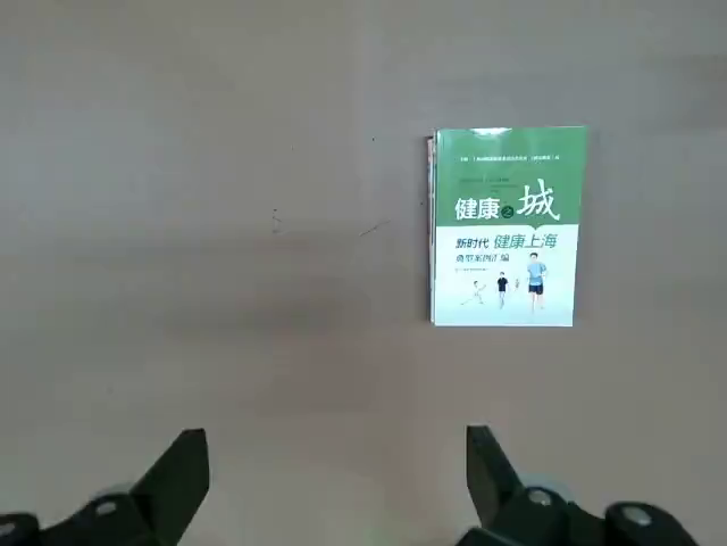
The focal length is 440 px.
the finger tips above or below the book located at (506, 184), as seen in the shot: below
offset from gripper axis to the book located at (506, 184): 0.17 m to the right / 0.12 m up
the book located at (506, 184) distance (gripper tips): 0.43 m
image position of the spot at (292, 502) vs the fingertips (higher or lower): lower
